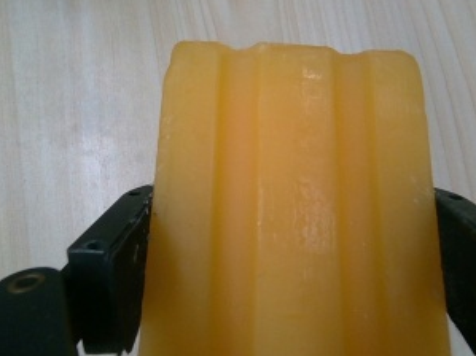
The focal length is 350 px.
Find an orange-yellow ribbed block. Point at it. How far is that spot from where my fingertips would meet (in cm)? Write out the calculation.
Where the fingertips would meet: at (281, 197), depth ≈ 11.2 cm
Orange-yellow ribbed block: at (295, 274), depth ≈ 7.6 cm
Forward = object depth - fingertip depth = 7.6 - 11.2 = -3.6 cm
Right of the fingertips ≈ 0.0 cm
Down from the fingertips ≈ 1.5 cm
Distance = √(forward² + right² + down²) = √((-3.6)² + 0.0² + 1.5²) = 3.9 cm
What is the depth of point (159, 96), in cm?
19.9
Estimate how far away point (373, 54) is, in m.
0.089
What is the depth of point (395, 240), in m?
0.078
